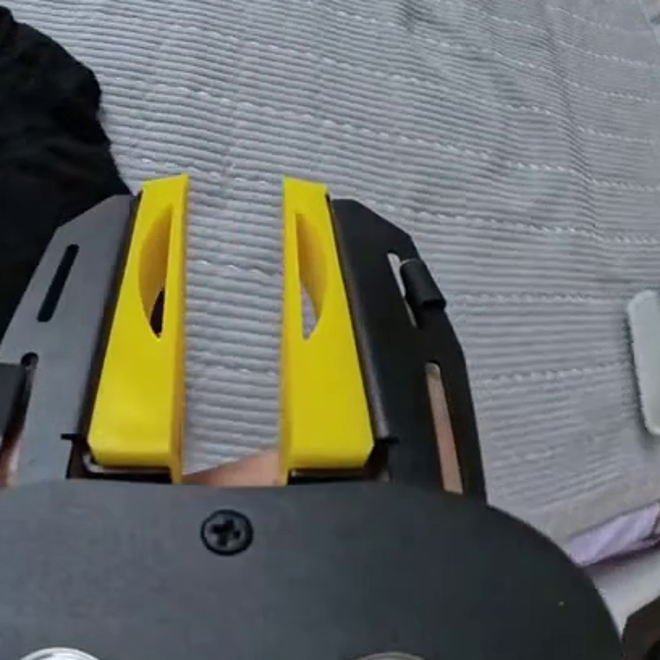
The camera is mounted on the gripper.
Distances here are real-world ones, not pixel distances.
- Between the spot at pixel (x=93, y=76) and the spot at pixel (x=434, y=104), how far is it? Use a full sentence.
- The distance separating the spot at pixel (x=434, y=104) and the spot at pixel (x=93, y=76) is roughly 314 millimeters.
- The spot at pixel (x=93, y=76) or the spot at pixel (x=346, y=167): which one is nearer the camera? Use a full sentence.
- Measured from the camera, the closer of the spot at pixel (x=93, y=76) and the spot at pixel (x=346, y=167) is the spot at pixel (x=93, y=76).
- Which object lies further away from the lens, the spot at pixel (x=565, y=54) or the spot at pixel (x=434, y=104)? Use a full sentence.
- Ranking the spot at pixel (x=565, y=54) and the spot at pixel (x=434, y=104) by depth, the farther comes out as the spot at pixel (x=565, y=54).
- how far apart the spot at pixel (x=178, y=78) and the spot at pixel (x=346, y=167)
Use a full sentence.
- distance from the spot at pixel (x=178, y=78) to the spot at pixel (x=346, y=167) is roughly 159 millimeters
